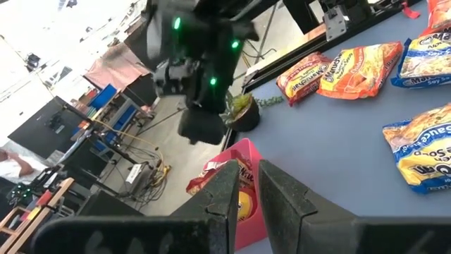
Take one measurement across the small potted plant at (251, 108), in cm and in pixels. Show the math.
Real size ≈ 8.6 cm
Opposite edges: (250, 130), (253, 96)
Size in pixels = √((253 - 250)² + (130 - 96)²) = 34 px
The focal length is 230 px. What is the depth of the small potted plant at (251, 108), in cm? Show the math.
Distance = focal length · real size / size in pixels = 230 · 8.6 / 34 = 58.2 cm
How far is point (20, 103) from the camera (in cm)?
426.3
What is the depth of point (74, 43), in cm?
460.3
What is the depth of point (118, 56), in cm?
496.9
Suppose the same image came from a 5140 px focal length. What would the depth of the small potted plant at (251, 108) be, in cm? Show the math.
Distance = focal length · real size / size in pixels = 5140 · 8.6 / 34 = 1300.1 cm
